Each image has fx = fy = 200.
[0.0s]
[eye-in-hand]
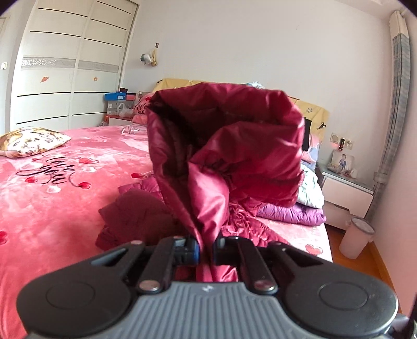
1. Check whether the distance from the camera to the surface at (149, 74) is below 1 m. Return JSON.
{"result": false}
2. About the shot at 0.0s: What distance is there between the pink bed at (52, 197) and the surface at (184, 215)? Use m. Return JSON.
{"result_m": 0.47}
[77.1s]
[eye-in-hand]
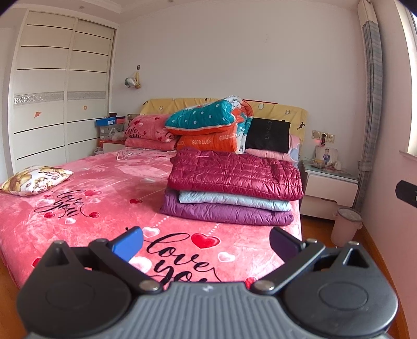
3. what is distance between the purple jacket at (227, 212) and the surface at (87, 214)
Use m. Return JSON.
{"result_m": 0.52}
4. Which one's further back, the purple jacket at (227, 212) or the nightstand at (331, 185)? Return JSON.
{"result": "nightstand"}
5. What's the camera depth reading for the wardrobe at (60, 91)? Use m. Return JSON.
{"result_m": 1.70}
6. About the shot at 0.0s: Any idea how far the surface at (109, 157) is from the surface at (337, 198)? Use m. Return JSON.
{"result_m": 1.54}
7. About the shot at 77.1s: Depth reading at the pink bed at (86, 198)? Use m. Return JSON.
{"result_m": 0.75}
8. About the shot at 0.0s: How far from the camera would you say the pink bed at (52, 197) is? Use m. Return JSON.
{"result_m": 0.38}
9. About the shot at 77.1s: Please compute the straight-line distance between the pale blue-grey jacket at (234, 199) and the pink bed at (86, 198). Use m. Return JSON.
{"result_m": 0.64}
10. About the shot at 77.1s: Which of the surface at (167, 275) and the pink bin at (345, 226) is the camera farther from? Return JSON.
{"result": "pink bin at (345, 226)"}
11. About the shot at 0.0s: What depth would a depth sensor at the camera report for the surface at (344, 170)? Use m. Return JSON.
{"result_m": 1.51}
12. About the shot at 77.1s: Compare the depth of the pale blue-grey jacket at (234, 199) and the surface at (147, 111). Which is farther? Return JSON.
{"result": "surface at (147, 111)"}
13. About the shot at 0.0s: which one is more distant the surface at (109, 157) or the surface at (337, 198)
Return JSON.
{"result": "surface at (337, 198)"}
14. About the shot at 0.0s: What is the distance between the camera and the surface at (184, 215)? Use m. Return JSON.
{"result_m": 0.11}
